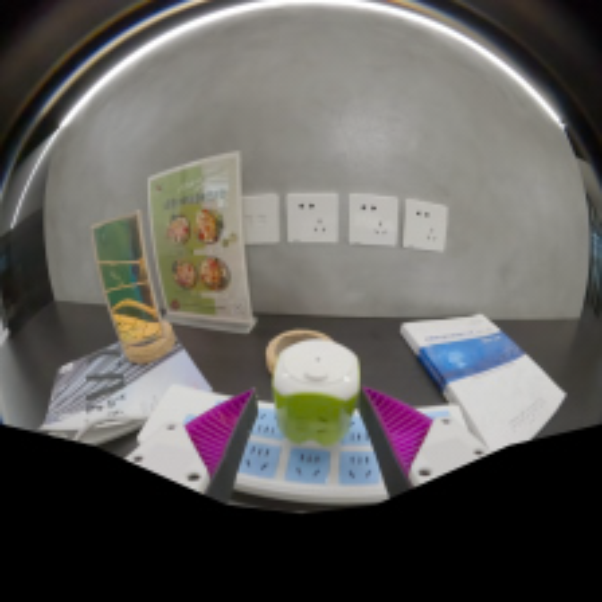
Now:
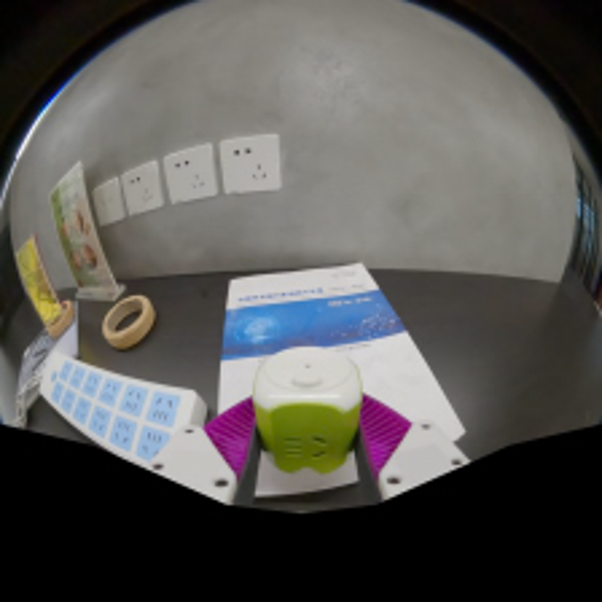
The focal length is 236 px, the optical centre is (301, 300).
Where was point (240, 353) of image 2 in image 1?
[456, 376]
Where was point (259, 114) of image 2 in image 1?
[435, 185]
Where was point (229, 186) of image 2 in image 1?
[408, 241]
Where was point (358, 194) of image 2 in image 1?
[484, 262]
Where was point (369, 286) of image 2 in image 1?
[494, 329]
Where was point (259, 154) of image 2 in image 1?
[433, 220]
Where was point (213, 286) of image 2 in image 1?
[380, 329]
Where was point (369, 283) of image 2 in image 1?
[493, 327]
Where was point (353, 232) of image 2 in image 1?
[477, 290]
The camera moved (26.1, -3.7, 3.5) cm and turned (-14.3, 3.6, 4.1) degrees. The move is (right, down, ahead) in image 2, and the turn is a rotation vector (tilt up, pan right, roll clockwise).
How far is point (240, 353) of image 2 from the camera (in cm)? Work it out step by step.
In image 1: (456, 376)
Lens distortion: too large to triangulate
Depth by eye ≈ 24.3 cm
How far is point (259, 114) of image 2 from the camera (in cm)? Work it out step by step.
In image 1: (435, 185)
Lens distortion: too large to triangulate
Depth by eye ≈ 24.7 cm
